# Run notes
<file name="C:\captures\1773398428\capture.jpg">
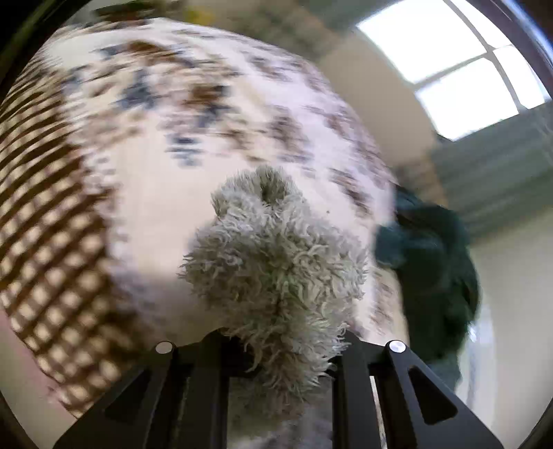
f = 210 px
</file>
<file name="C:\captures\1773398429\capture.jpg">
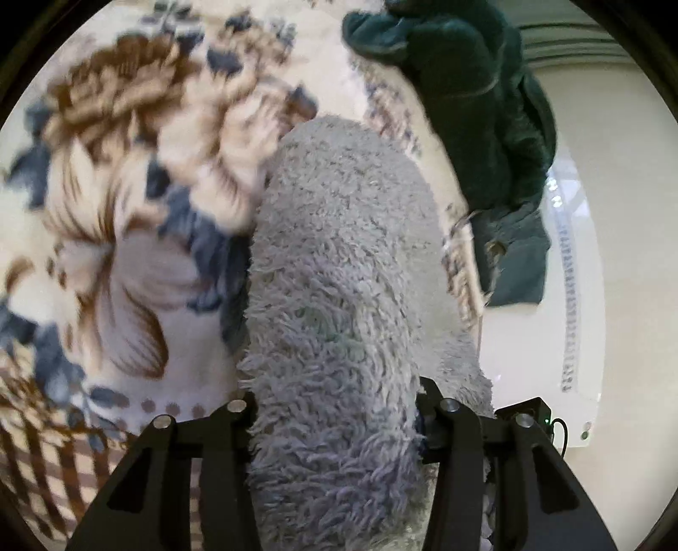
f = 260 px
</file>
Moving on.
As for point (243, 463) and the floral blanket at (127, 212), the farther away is the floral blanket at (127, 212).
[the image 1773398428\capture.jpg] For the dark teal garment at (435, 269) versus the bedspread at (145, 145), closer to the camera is the bedspread.
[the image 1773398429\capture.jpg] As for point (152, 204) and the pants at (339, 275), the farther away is point (152, 204).
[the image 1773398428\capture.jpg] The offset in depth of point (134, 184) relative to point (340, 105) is -86.0 centimeters.
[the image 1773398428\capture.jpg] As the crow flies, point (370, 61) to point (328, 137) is 117.8 centimeters.
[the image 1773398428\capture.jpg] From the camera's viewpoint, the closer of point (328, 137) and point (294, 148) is point (294, 148).
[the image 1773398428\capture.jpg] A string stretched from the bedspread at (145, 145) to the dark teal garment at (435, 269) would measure 89.1 centimeters.
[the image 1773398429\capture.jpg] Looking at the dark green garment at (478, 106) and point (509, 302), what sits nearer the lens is the dark green garment at (478, 106).
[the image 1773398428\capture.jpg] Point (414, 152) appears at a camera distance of 132.2 centimeters.
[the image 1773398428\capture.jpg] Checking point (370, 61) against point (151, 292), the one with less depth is point (151, 292).
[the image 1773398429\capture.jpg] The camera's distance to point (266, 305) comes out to 10.2 centimeters.
